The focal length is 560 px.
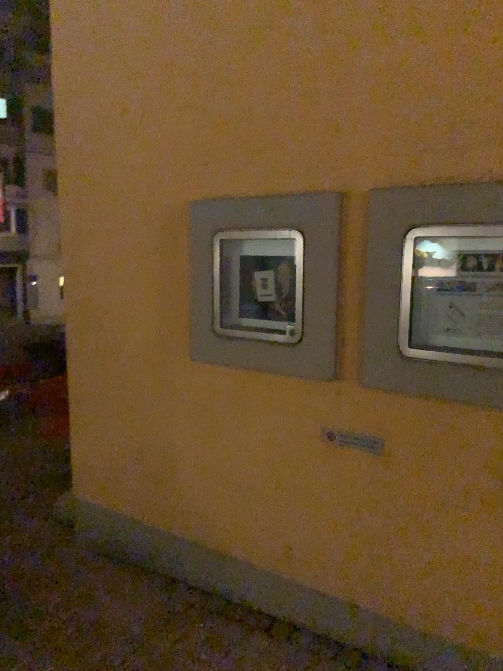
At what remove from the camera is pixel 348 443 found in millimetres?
2145

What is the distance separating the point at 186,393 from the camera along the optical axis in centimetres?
260

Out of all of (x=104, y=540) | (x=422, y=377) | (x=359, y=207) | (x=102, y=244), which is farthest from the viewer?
(x=104, y=540)

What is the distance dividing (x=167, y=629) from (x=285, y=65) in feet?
7.67

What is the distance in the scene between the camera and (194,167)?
243 centimetres

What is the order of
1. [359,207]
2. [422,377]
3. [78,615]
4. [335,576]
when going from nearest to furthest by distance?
[422,377]
[359,207]
[335,576]
[78,615]

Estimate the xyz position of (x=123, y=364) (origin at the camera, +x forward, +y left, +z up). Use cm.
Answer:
(282, 64, -18)

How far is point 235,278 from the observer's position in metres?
2.40

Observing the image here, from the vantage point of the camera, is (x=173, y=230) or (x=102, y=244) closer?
(x=173, y=230)

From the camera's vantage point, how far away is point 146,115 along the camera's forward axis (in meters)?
2.55

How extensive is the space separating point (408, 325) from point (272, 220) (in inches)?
25.5

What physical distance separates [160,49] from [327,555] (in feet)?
7.38

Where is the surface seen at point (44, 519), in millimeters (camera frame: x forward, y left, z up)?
(3766, 1377, -1276)

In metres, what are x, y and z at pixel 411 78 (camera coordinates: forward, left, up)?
(1.86, -0.53, 0.82)

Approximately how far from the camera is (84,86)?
2.77 metres

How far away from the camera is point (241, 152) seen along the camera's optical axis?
2283 mm

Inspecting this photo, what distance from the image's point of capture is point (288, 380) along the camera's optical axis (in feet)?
7.41

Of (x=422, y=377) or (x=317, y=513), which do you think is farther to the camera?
(x=317, y=513)

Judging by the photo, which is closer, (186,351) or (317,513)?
(317,513)

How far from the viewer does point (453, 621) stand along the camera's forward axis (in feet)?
6.49

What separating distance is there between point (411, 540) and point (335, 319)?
0.84m

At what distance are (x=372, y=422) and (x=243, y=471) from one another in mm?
668

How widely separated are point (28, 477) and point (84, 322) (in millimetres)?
2226
